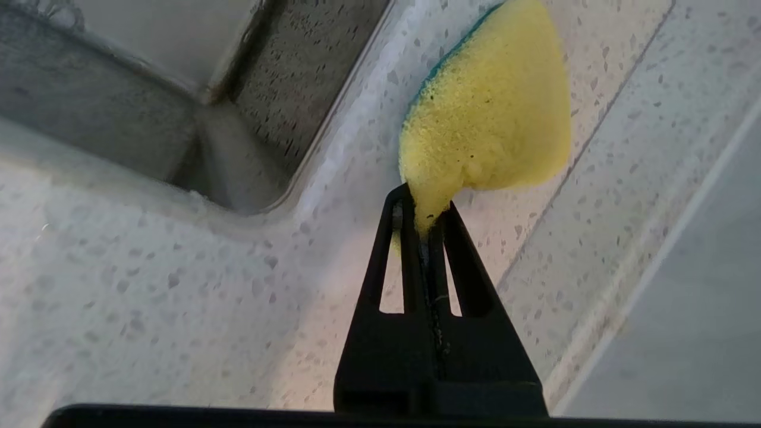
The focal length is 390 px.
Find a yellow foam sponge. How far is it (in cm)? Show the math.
Position in the image: (484, 138)
Edges: (451, 52), (512, 185)
Size in the image = sqrt((512 - 451)^2 + (185 - 52)^2) = 146 px
True size ≈ 4.7 cm
Depth = focal length * true size / size in the image = 390 * 4.7 / 146 = 12.6 cm
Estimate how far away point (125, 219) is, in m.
0.108
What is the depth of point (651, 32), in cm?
17.0
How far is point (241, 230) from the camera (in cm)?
12.8
